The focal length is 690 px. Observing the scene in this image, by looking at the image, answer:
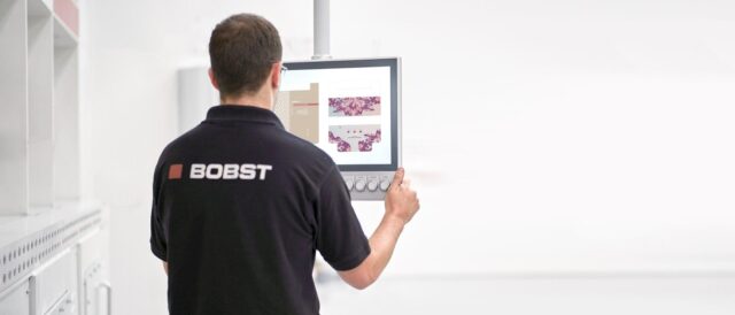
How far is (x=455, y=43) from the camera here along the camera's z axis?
8.89 ft

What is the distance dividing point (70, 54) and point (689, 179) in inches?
98.2

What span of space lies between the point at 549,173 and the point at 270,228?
6.17 ft

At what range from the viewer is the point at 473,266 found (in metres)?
2.75

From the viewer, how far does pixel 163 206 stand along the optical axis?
3.86 ft

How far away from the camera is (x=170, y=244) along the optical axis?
3.76 feet

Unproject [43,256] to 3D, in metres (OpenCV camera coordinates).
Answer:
(-0.84, 0.26, 1.77)

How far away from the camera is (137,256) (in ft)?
8.78

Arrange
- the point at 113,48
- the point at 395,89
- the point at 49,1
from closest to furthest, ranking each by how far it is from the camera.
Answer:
the point at 395,89, the point at 49,1, the point at 113,48

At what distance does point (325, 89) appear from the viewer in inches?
66.9

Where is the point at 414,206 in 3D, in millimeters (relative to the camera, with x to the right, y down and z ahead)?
(98, 103, 1452)

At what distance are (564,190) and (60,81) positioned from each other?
1.98m

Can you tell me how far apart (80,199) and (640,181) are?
2.20 metres

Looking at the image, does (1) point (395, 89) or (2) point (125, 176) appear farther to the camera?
(2) point (125, 176)

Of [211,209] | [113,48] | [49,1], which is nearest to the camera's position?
[211,209]

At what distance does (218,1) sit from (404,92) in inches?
31.6

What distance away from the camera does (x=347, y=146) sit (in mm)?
1692

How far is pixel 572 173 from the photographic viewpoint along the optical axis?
2766 millimetres

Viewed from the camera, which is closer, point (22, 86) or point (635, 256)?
point (22, 86)

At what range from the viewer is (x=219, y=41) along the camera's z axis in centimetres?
112

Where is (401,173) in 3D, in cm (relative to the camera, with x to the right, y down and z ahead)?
(8, 4, 160)

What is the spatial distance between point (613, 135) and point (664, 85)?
11.6 inches
